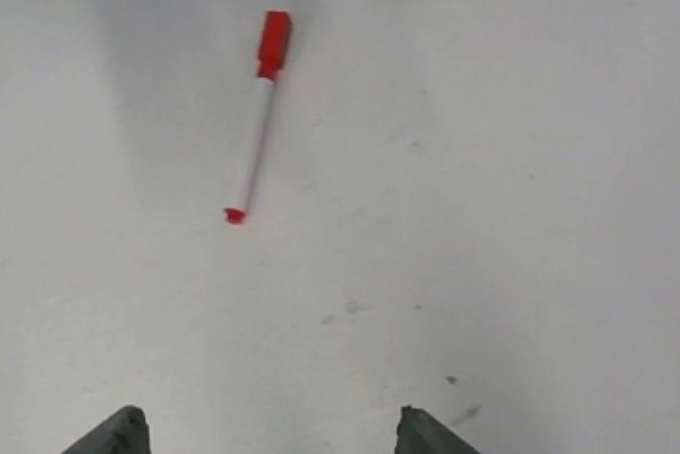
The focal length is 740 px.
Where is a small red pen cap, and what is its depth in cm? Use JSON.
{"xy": [274, 34], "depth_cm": 35.0}
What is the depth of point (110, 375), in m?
0.346
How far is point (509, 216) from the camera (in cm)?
32.6
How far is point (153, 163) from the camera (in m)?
0.362
